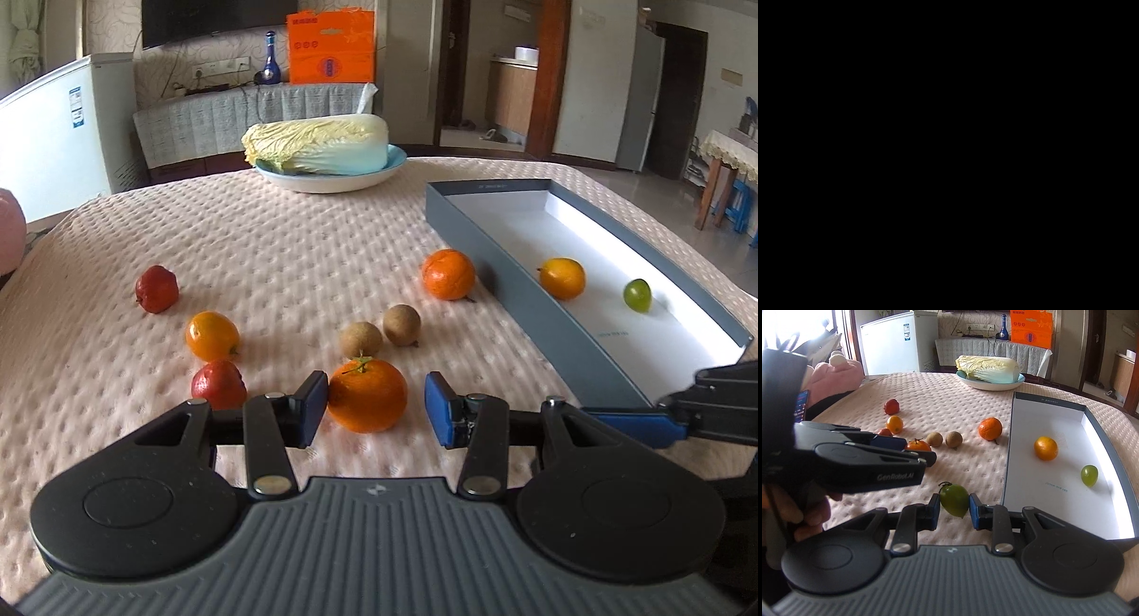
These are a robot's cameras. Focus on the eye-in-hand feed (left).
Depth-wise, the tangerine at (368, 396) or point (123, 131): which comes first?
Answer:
tangerine at (368, 396)
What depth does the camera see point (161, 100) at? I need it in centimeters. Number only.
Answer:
156.2
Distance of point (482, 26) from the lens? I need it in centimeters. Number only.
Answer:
264.8
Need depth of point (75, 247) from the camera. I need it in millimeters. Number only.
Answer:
317
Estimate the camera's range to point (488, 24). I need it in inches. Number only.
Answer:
103.7
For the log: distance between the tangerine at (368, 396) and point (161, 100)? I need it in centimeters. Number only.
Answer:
225.4
